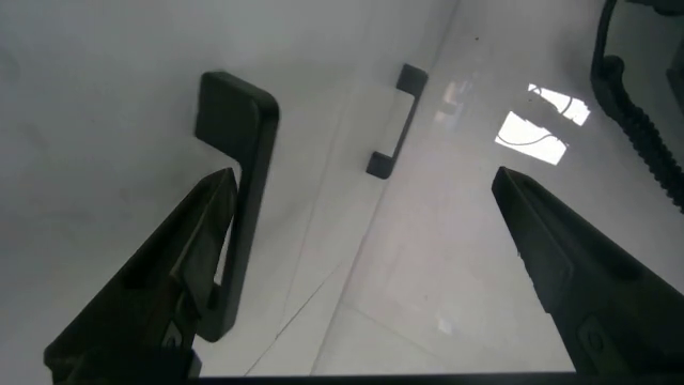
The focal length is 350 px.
which one is more distant the spot at (x=425, y=277) or the spot at (x=360, y=352)
the spot at (x=360, y=352)
Work out how far the spot at (x=506, y=354) is from the camera's viewpoint.
565 mm
Tell me: the spot at (x=383, y=350) or the spot at (x=650, y=214), which is nearer the camera?
the spot at (x=650, y=214)
Is the spot at (x=415, y=293) more than 1100 mm from where the picture was taken? (yes/no)
no
Depth reading at the spot at (x=589, y=122)?
427 mm
